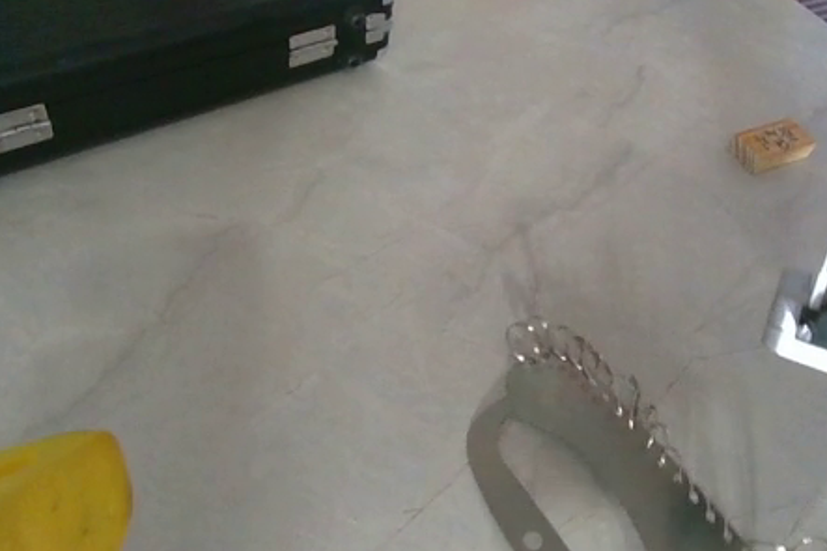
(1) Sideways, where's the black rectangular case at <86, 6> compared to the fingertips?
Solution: left 21.7 cm
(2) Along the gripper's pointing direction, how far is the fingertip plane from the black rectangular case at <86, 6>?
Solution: about 33.0 cm
